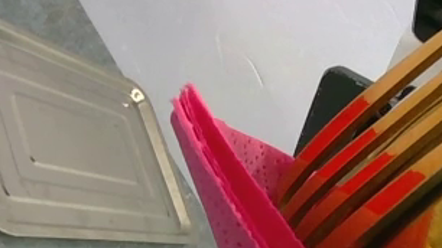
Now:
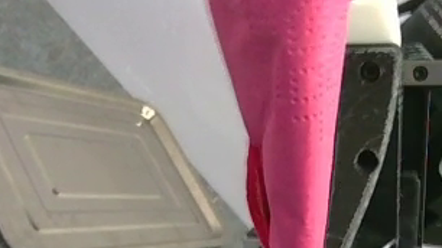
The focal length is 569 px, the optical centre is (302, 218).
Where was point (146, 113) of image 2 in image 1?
[135, 95]
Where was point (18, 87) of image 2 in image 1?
[11, 43]
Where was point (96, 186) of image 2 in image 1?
[73, 161]
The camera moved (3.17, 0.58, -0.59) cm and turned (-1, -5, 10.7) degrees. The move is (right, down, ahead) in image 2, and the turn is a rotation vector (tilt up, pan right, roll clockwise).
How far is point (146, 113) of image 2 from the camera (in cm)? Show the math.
Same point in image 1: (135, 95)
Lens distortion: small
Without the rotation = (135, 95) rotated by (1, 5, -10.7) degrees = (167, 116)
Disparity in x = 167 - 146 = 21 px
Pixels from centre = 167 - 302 = -135 px
Depth = (focal length × move right - pixels from centre × move ahead) / disparity = (569 × 3.17 - (-135) × (-0.59)) / 21 = (1803.73 - 79.65) / 21 = 1724.08 / 21 = 82.1 cm
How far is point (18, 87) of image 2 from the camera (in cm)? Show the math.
Same point in image 1: (11, 43)
Lens distortion: small
Without the rotation = (11, 43) rotated by (1, 5, -10.7) degrees = (43, 90)
Disparity in x = 43 - 18 = 25 px
Pixels from centre = 43 - 302 = -259 px
Depth = (focal length × move right - pixels from centre × move ahead) / disparity = (569 × 3.17 - (-259) × (-0.59)) / 25 = (1803.73 - 152.81) / 25 = 1650.92 / 25 = 66.0 cm
